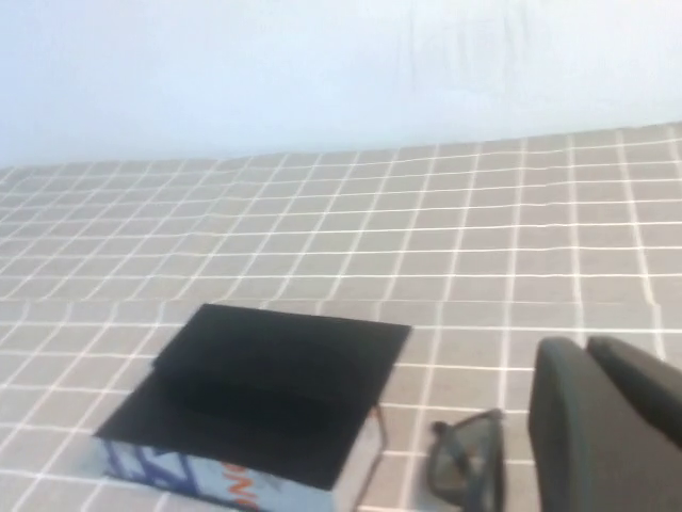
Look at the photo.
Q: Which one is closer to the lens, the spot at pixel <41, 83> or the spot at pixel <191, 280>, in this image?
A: spot at pixel <191, 280>
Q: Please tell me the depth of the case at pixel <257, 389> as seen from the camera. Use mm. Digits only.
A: 401
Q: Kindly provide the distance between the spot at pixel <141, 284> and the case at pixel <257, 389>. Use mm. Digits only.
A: 289
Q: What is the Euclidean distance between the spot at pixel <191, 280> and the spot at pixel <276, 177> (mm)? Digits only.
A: 238
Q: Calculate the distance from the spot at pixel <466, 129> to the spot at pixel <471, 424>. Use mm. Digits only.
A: 485
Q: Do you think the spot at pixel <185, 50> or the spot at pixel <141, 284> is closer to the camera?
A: spot at pixel <141, 284>
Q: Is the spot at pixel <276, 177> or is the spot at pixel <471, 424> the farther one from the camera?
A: spot at pixel <276, 177>
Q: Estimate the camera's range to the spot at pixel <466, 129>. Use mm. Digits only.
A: 793
